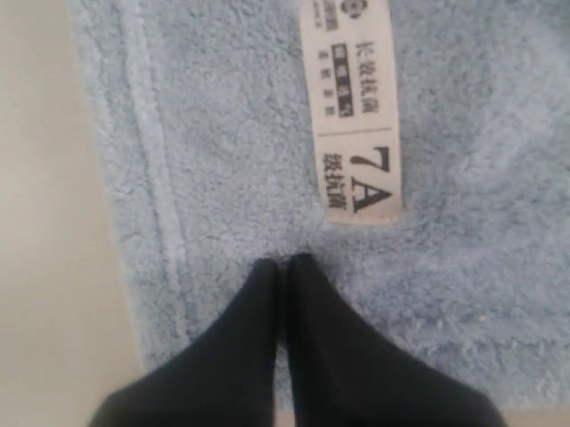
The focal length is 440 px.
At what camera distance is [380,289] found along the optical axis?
0.11 meters

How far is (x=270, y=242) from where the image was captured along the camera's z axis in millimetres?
119

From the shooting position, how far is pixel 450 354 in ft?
0.36

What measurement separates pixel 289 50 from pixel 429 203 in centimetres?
5.0

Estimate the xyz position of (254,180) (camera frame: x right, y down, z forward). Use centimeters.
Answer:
(-0.8, -0.4, 11.6)

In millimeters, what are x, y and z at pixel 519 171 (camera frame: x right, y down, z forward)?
(52, -5, 97)

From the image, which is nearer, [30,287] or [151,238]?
[151,238]

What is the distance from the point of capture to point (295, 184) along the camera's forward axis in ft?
0.37

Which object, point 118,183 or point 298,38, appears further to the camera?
point 118,183

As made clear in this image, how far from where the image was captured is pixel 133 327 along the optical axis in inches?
5.47

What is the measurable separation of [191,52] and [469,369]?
106mm

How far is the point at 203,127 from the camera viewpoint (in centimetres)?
11.7

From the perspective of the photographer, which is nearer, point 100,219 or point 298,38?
point 298,38

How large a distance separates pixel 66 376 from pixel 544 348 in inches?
5.85

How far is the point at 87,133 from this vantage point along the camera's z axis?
13.0cm

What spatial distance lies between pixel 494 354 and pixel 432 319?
16 millimetres

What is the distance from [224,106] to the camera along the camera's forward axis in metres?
0.11
